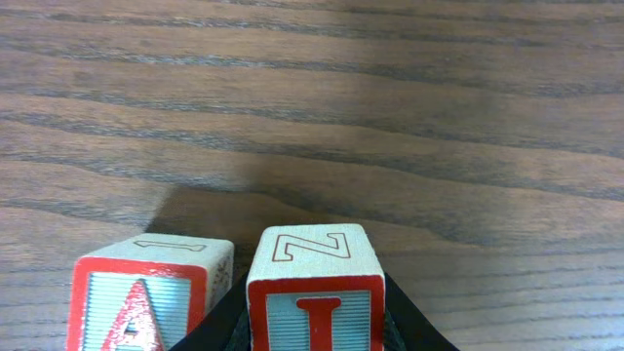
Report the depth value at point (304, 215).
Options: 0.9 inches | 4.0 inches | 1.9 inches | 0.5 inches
4.0 inches
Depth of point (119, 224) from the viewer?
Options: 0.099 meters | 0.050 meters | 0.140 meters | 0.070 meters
0.099 meters
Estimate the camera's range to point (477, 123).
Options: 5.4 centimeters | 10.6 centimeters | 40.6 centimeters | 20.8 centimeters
10.6 centimeters
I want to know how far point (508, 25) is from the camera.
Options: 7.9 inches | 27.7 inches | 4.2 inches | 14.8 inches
4.2 inches
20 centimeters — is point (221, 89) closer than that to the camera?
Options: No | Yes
Yes
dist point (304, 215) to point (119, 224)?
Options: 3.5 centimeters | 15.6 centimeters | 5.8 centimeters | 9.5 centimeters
5.8 centimeters
